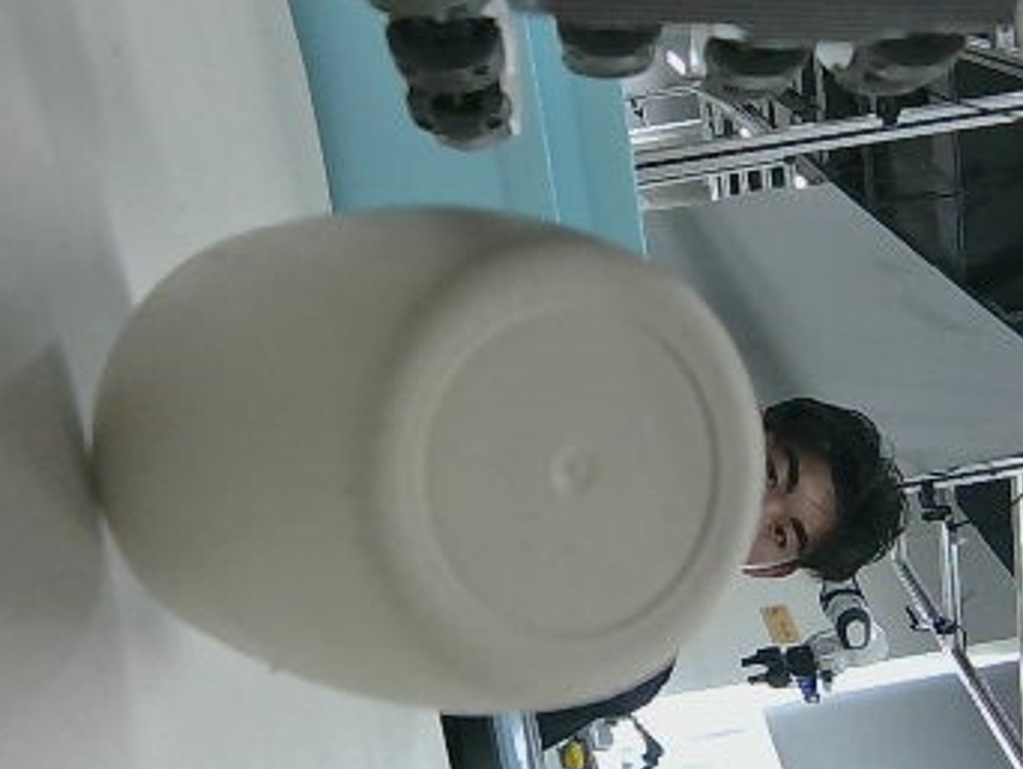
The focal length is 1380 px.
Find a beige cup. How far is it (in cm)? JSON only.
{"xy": [512, 462], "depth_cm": 19.0}
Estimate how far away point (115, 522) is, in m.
0.225
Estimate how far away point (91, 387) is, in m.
0.238
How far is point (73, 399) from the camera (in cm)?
22.9
